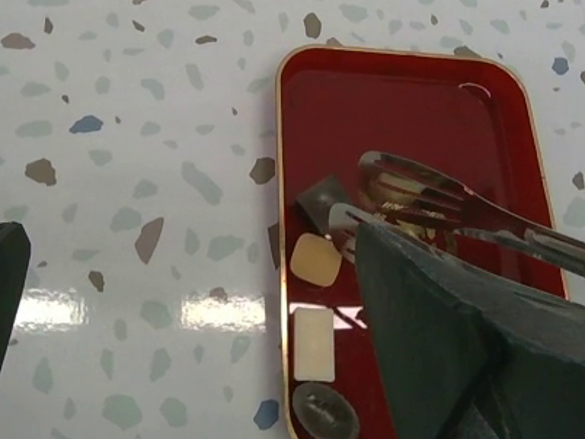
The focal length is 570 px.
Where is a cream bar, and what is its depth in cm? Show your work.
Pixel: (313, 345)
Edge pixels: (313, 307), (313, 381)
Size in the image = 381 - 307 = 74 px
True size ≈ 3.7 cm
Depth = focal length × true size / size in the image = 570 × 3.7 / 74 = 28.5 cm
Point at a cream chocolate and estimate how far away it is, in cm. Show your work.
Pixel: (315, 258)
Edge pixels: (292, 252), (339, 268)
Size in the image = √((339 - 292)² + (268 - 252)²) = 50 px
True size ≈ 2.8 cm
Depth = focal length × true size / size in the image = 570 × 2.8 / 50 = 31.9 cm
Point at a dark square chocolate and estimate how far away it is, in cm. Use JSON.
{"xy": [319, 199], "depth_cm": 32.3}
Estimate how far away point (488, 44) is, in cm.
40.3
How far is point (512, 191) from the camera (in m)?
0.360
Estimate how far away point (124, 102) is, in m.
0.351
